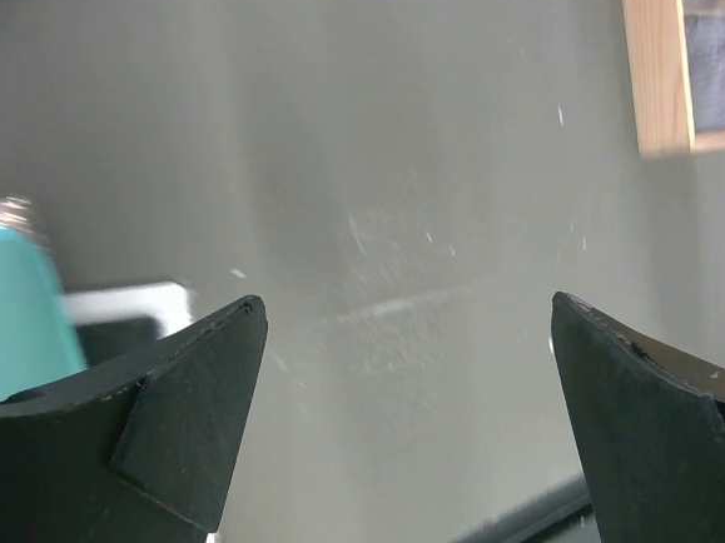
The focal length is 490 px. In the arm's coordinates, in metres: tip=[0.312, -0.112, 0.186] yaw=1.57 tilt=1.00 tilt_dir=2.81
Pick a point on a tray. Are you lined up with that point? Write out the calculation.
Tray: at (654, 55)
Spot straight below the gripper: (287, 287)
Gap right in the image ~ 0.297 m
Gap up in the image ~ 0.190 m
Image right, in the arm's axes = (cos(yaw), sin(yaw)) = (cos(1.57), sin(1.57)) = (0.001, 1.000)
Image up, in the arm's axes = (-sin(yaw), cos(yaw)) = (-1.000, 0.001)
Move = gap right * image right + gap up * image up = 0.297 * (0.001, 1.000) + 0.190 * (-1.000, 0.001) = (-0.190, 0.297) m
New position = tip + move = (0.312, -0.112) + (-0.190, 0.297) = (0.122, 0.185) m
Distance to move = sqrt((-0.190)**2 + 0.297**2) = 0.353 m
Lined up (within 0.02 m)? 0.353 >= 0.02, so no
